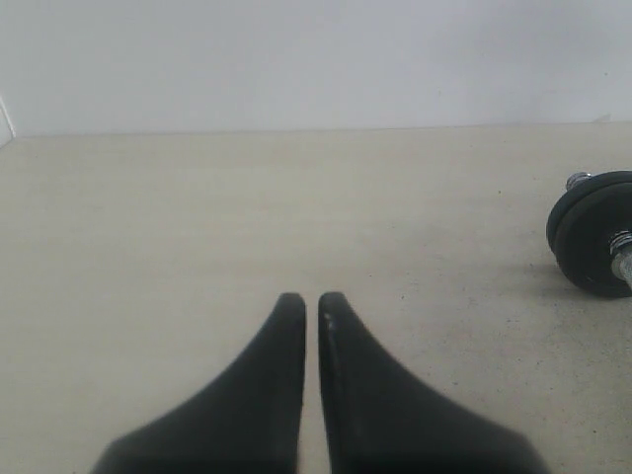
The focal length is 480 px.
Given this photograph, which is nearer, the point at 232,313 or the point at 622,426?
the point at 622,426

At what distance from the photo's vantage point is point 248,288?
1.133 ft

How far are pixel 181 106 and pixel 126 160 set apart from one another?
92mm

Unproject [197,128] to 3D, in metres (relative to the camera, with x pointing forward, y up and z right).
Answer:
(0.577, 0.101, -0.138)

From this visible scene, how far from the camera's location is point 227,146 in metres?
0.54

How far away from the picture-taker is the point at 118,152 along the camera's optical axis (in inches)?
21.05

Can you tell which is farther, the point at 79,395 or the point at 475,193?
the point at 475,193

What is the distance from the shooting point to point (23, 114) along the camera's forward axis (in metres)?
0.57

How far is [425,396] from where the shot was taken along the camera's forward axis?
2.84 inches

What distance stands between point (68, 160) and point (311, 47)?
0.28 meters

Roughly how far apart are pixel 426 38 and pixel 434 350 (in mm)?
345

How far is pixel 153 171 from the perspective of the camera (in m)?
0.50

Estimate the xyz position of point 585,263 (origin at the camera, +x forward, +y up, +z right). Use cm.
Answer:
(30.8, -3.1, 17.0)

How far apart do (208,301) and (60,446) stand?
0.388ft

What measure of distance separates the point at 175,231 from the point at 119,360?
13.4 centimetres

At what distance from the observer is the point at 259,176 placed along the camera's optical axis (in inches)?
19.04

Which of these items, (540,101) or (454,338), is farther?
(540,101)

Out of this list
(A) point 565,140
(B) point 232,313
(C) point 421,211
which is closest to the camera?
(B) point 232,313

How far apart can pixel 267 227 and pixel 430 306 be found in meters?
0.15

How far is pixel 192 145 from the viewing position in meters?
0.55

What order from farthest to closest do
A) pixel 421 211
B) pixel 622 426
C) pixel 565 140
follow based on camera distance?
pixel 565 140 → pixel 421 211 → pixel 622 426

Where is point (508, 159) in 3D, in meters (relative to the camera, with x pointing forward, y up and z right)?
(0.497, 0.056, 0.198)

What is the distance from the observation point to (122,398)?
272 millimetres
